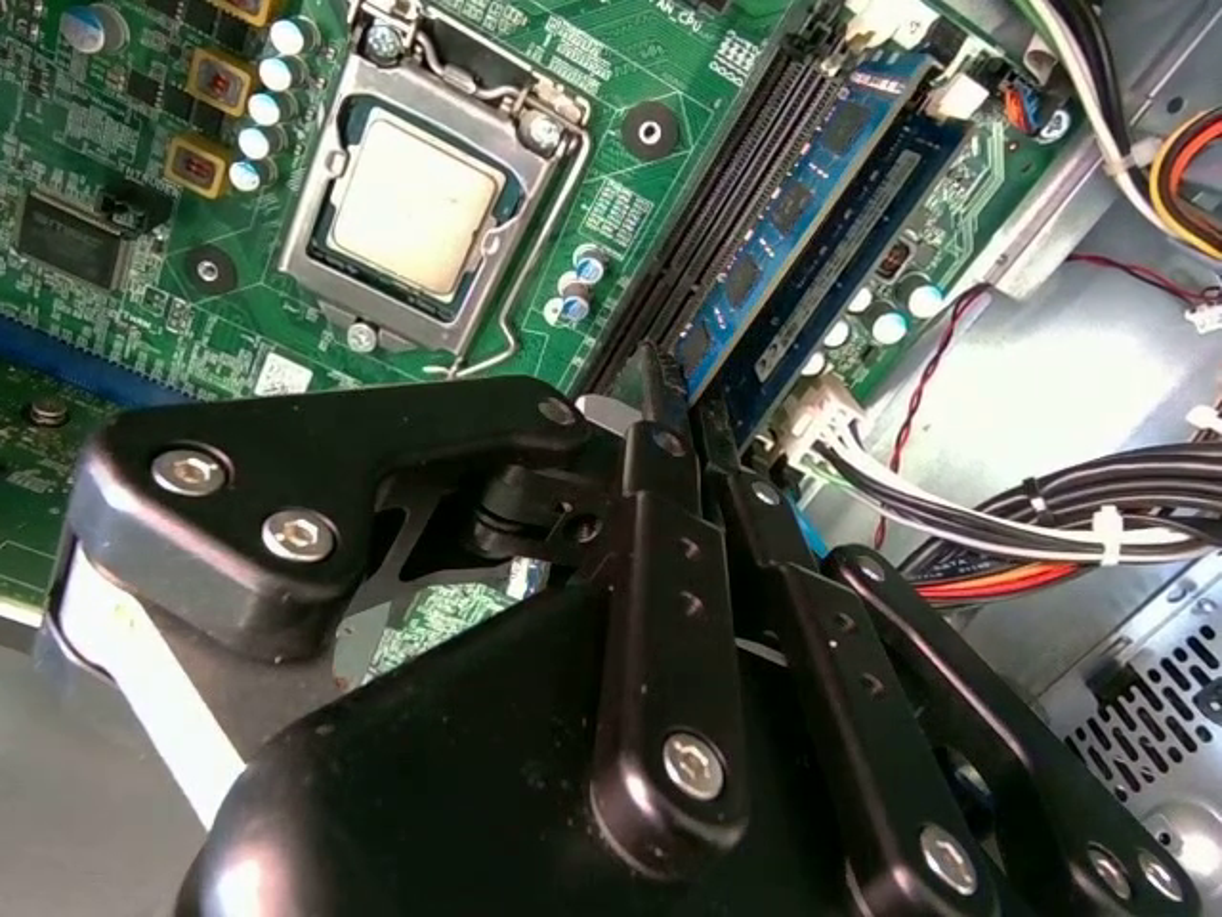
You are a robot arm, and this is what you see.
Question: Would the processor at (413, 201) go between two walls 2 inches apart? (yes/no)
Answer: yes

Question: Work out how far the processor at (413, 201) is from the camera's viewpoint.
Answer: 0.161 metres

